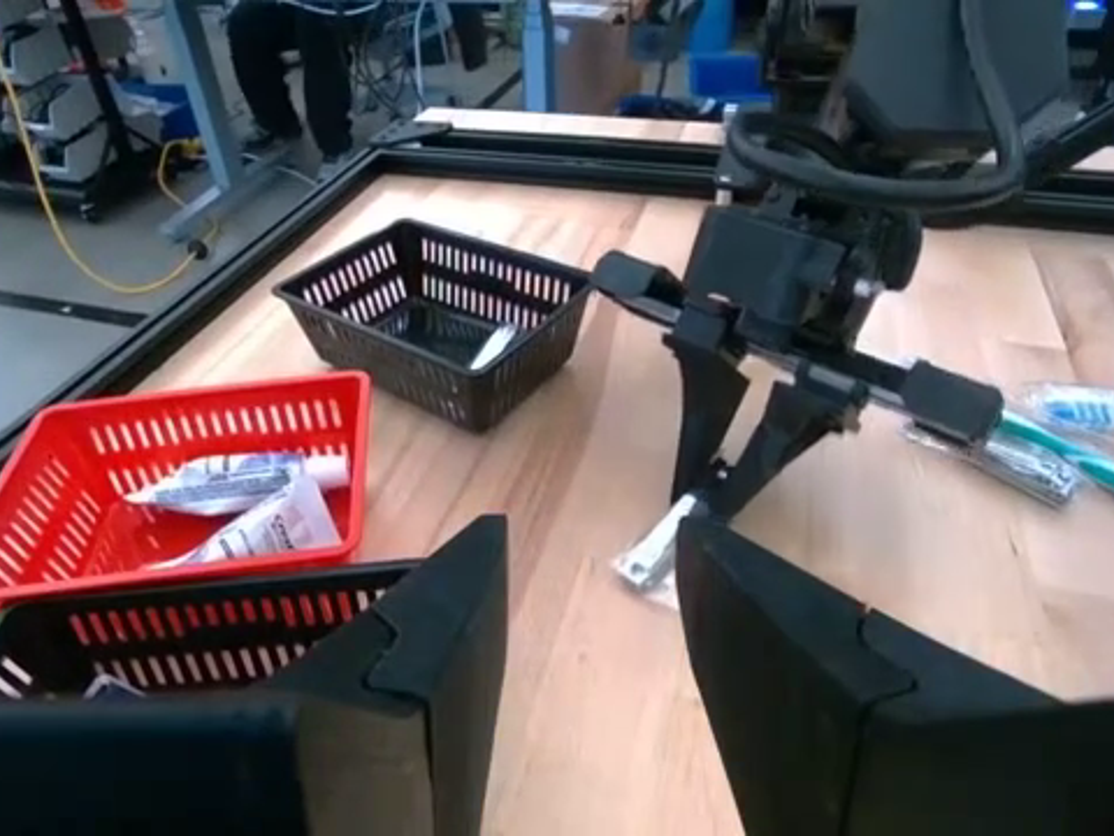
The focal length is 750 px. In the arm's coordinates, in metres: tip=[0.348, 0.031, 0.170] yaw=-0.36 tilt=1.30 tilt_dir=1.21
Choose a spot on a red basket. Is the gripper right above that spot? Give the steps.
Red basket: pixel (54, 542)
Going straight down, the gripper lands: below the picture
Offset right in the picture ≈ -0.221 m
Offset up in the picture ≈ 0.157 m
Picture right, in the arm's axes = (cos(yaw), sin(yaw)) = (cos(-0.36), sin(-0.36)) = (0.936, -0.352)
Picture up, in the arm's axes = (-sin(yaw), cos(yaw)) = (0.352, 0.936)
Move = offset right × picture right + offset up × picture up = -0.221 × (0.936, -0.352) + 0.157 × (0.352, 0.936) = (-0.152, 0.225) m
Goal = tip + move = (0.348, 0.031) + (-0.152, 0.225) = (0.196, 0.256) m
Distance to move = √((-0.152)² + 0.225²) = 0.272 m
Lined up (within 0.02 m)? 0.272 ≥ 0.02, so no
